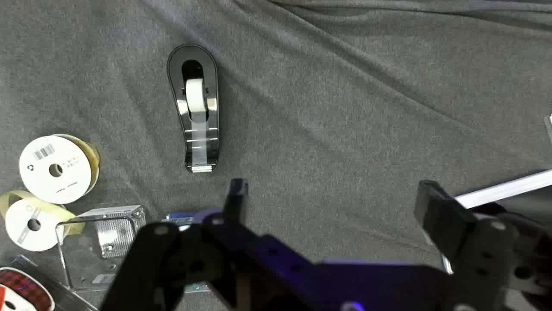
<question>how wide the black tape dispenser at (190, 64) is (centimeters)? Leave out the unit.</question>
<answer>5.3</answer>
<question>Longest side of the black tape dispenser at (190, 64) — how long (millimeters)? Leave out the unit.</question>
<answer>163</answer>
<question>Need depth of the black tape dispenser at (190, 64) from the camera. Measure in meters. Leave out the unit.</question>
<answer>0.408</answer>
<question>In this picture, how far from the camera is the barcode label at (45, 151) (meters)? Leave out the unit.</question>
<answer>0.420</answer>
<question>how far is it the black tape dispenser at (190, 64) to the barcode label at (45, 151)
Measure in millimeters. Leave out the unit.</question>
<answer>226</answer>
